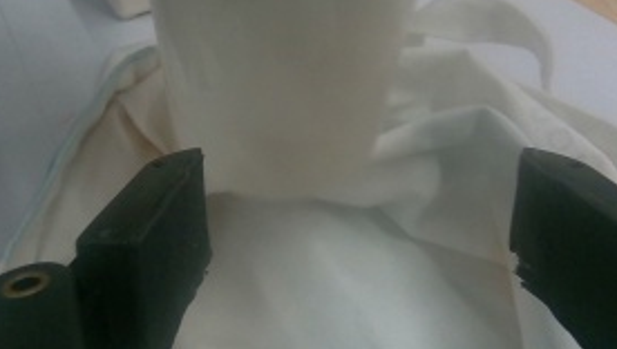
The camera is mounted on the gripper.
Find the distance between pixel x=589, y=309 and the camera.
Pixel x=589, y=309 sits about 7.9 cm away.
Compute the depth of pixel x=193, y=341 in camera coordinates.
20.1 cm, roughly.
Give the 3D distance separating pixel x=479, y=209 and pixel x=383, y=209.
Estimated: 4.3 cm.
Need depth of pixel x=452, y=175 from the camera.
The depth is 20.5 cm.
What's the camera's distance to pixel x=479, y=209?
That's 21.1 cm.
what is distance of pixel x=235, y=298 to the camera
Close to 21.2 cm.
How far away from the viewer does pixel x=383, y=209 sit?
The depth is 22.8 cm.
